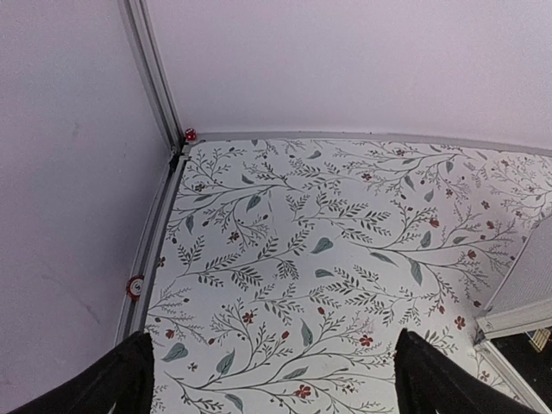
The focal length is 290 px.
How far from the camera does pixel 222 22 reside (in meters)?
0.377

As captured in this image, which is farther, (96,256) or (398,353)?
(96,256)

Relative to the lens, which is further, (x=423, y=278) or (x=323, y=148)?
(x=323, y=148)

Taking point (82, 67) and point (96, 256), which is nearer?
point (82, 67)

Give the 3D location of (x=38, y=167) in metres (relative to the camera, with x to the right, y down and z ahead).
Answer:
(-0.233, -0.035, 0.226)

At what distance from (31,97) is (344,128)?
491 millimetres

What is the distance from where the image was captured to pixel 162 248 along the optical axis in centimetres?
38.2

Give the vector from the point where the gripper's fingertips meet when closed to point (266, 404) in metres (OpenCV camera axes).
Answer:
(-0.007, 0.161, 0.167)

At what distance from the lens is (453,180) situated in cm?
43.0

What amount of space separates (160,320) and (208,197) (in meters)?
0.192

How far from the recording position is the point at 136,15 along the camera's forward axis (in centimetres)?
33.8

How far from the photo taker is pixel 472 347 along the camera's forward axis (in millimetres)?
273

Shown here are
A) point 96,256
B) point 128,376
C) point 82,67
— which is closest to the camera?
point 128,376

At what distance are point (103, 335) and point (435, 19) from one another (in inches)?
25.88

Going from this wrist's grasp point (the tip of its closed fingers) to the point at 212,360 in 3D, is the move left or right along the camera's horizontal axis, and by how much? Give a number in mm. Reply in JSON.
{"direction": "left", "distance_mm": 68}

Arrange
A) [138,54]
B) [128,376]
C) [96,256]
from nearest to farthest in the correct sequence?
1. [128,376]
2. [96,256]
3. [138,54]

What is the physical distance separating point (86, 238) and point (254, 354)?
24.1 cm

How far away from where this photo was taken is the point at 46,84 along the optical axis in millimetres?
221

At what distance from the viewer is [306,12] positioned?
1.181 ft

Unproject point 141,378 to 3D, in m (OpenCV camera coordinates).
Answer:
(-0.045, 0.060, 0.081)

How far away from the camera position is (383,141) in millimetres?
491

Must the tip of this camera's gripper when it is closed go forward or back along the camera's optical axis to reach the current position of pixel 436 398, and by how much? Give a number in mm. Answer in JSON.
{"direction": "back", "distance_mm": 32}

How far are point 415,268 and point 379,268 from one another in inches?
1.95

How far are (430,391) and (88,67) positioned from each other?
1.354 feet

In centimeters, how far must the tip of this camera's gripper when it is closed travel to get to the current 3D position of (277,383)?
23.0

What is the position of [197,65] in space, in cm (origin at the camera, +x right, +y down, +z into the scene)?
(-12.5, -22.5, 43.4)

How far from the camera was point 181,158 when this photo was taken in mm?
495
